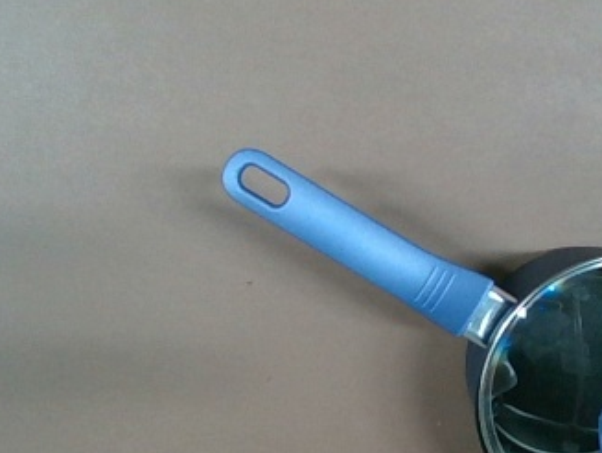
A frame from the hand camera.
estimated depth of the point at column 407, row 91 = 465 mm
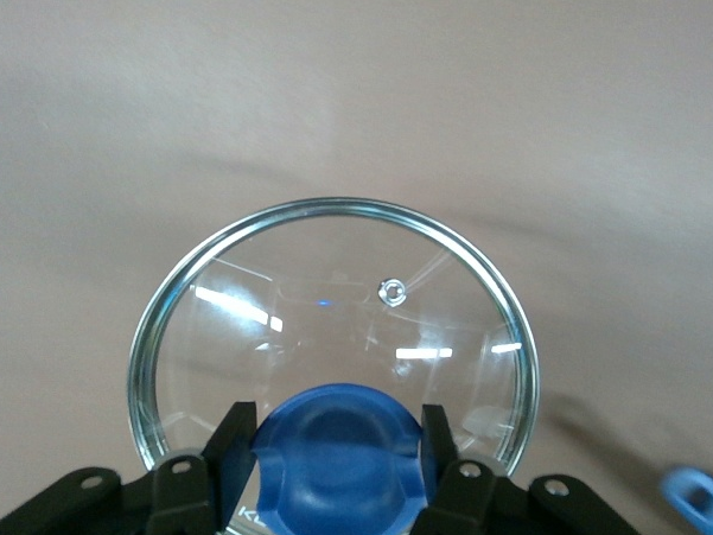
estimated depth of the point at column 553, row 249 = 351 mm
